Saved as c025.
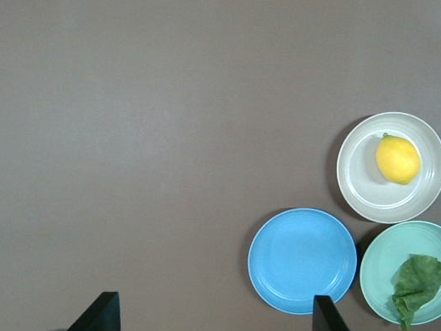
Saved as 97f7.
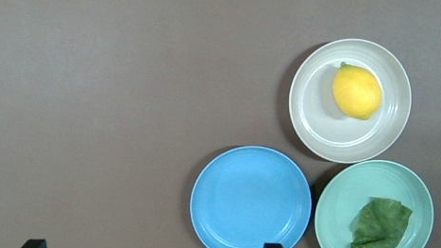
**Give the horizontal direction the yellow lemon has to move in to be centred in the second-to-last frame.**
left

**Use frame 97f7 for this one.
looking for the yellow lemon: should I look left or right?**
right

